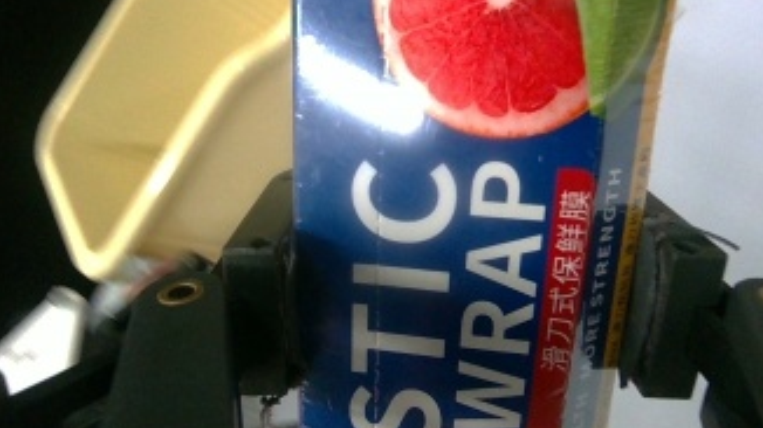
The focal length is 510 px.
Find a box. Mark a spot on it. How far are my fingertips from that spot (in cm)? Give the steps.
Where the fingertips would meet: at (437, 209), depth ≈ 11.2 cm
Box: at (483, 33), depth ≈ 6.8 cm
Ahead = object depth - fingertip depth = 6.8 - 11.2 = -4.4 cm
Right of the fingertips ≈ 0.3 cm
Down from the fingertips ≈ -2.6 cm
Straight-line distance = sqrt(ahead^2 + right^2 + down^2) = sqrt((-4.4)^2 + 0.3^2 + (-2.6)^2) = 5.1 cm
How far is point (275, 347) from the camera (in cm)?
7.7
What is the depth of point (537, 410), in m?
0.079
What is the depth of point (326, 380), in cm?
8.3
